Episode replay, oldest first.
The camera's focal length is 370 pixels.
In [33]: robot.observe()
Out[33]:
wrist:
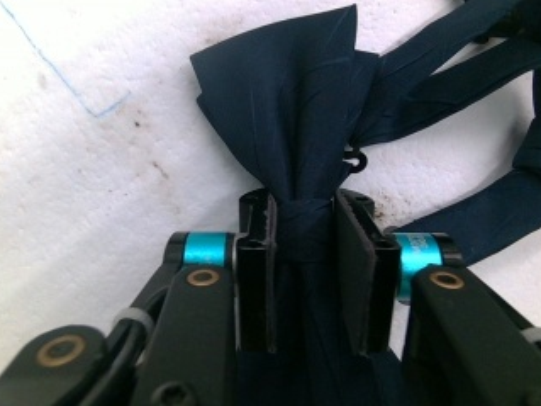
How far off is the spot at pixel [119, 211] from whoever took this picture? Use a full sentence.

The z-distance from the camera to the spot at pixel [119, 211] is 4.1 inches.

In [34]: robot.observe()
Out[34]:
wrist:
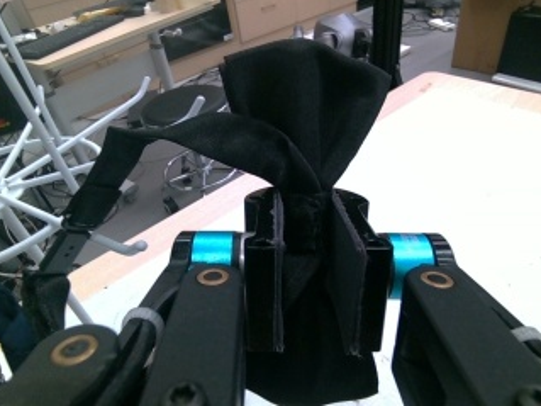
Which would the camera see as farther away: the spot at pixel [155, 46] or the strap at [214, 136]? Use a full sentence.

Of the spot at pixel [155, 46] and the strap at [214, 136], the camera is farther from the spot at pixel [155, 46].

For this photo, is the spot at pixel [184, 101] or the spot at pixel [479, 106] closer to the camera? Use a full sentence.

Of the spot at pixel [184, 101] and the spot at pixel [479, 106], the camera is closer to the spot at pixel [479, 106].

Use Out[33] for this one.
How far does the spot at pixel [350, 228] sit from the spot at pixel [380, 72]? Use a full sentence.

The distance of the spot at pixel [380, 72] from the spot at pixel [350, 228] is about 1.7 inches.

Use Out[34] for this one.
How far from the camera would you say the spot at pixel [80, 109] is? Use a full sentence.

The distance from the camera to the spot at pixel [80, 109] is 65.8 inches.

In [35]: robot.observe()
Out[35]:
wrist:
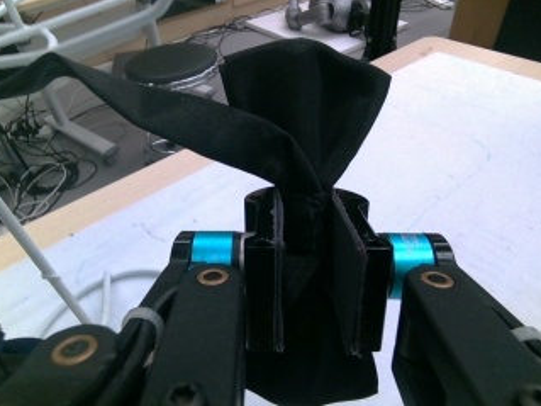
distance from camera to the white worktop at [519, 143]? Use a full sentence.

The depth at the white worktop at [519, 143] is 16.5 inches.

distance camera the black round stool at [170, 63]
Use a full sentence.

Seen from the camera, the black round stool at [170, 63] lies at a depth of 47.5 inches.

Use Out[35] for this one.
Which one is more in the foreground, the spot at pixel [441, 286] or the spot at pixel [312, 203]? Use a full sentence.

Weighing the spot at pixel [441, 286] against the spot at pixel [312, 203] for camera distance, the nearer is the spot at pixel [441, 286].

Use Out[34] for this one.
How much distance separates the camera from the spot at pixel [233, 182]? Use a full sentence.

The distance from the camera to the spot at pixel [233, 182] comes out to 20.7 inches.

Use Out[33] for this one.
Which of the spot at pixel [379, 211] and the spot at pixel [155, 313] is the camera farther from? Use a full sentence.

Of the spot at pixel [379, 211] and the spot at pixel [155, 313], the more distant from the viewpoint is the spot at pixel [379, 211].

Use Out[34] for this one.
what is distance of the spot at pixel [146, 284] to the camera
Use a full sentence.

Measured from the camera, the spot at pixel [146, 284] is 14.9 inches away.

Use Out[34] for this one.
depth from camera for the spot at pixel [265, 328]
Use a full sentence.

Relative to the camera, the spot at pixel [265, 328] sits at a depth of 3.2 inches.

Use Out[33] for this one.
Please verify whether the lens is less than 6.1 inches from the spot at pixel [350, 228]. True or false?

True

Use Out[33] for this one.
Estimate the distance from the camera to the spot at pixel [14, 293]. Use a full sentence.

Looking through the camera, the spot at pixel [14, 293] is about 4.0 inches away.

